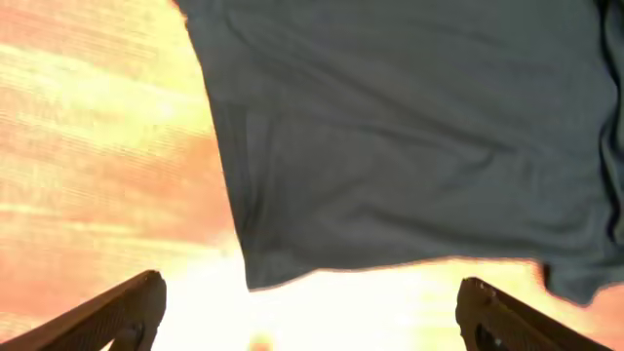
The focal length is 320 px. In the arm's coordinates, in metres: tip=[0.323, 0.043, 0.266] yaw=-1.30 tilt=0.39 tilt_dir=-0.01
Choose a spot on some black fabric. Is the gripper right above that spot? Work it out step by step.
Black fabric: pixel (416, 115)
Going straight down, the gripper lands at: (285, 185)
Gap right in the picture: about 0.154 m
Gap up in the picture: about 0.083 m
Picture right, in the arm's axes = (cos(yaw), sin(yaw)) = (cos(-1.30), sin(-1.30)) = (0.267, -0.964)
Picture up, in the arm's axes = (-sin(yaw), cos(yaw)) = (0.964, 0.267)
Move = gap right * picture right + gap up * picture up = 0.154 * (0.267, -0.964) + 0.083 * (0.964, 0.267) = (0.121, -0.126) m
New position = tip + move = (0.323, 0.043) + (0.121, -0.126) = (0.444, -0.083) m
Length of the move = sqrt(0.121^2 + (-0.126)^2) = 0.175 m
Lined up (within 0.02 m)? 0.175 >= 0.02, so no
